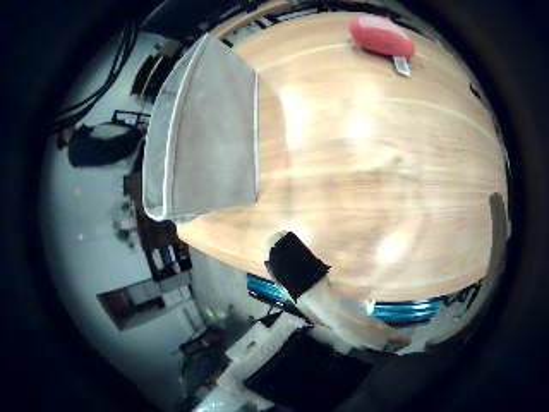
(1) So how far is the point at (330,261) from the point at (179,285)?
[A] 305 centimeters [B] 185 centimeters
Solution: [A] 305 centimeters
(2) Distance, the point at (239,217) to the point at (273,122)?
[A] 14 centimeters [B] 20 centimeters [C] 30 centimeters [D] 44 centimeters
Solution: [B] 20 centimeters
(3) Guess how far the point at (273,122) is from the lens.
[A] 41 centimeters [B] 21 centimeters
Solution: [B] 21 centimeters
(4) When you look at this picture and think about how far things are from the camera, which would you say is nearer, the point at (280,217) or the point at (330,261)?
[A] the point at (280,217) [B] the point at (330,261)
Solution: [B] the point at (330,261)
(5) Tell me the distance from the camera to the point at (347,136).
[A] 23 centimeters [B] 16 centimeters
Solution: [B] 16 centimeters
(6) Estimate the distance that separates the point at (280,217) and the point at (268,155).
[A] 5 centimeters [B] 11 centimeters [C] 7 centimeters
Solution: [B] 11 centimeters
(7) In terms of distance from the camera, does the point at (179,285) exceed the point at (239,217)?
[A] No [B] Yes
Solution: [B] Yes
(8) Does the gap between the lens and the point at (268,155) exceed 50 centimeters?
[A] No [B] Yes
Solution: [A] No
